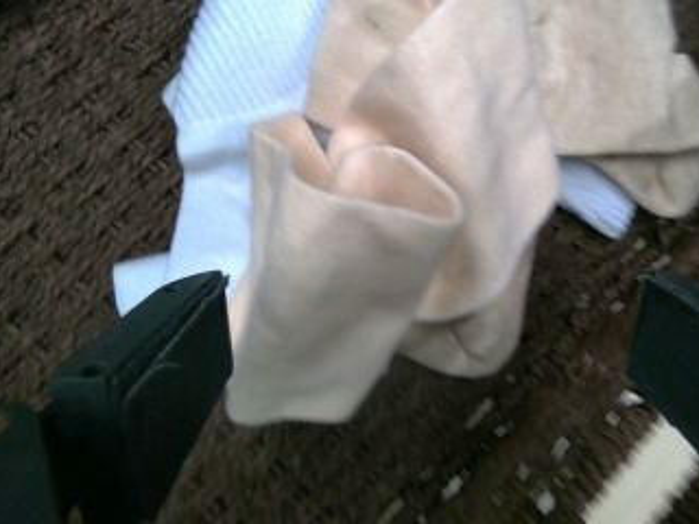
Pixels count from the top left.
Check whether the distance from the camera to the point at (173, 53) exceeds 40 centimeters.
No.
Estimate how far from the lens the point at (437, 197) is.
13.7 centimeters.
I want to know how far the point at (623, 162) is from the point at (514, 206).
6.0 centimeters.
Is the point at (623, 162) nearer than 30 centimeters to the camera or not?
Yes.
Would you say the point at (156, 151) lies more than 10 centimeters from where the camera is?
Yes.
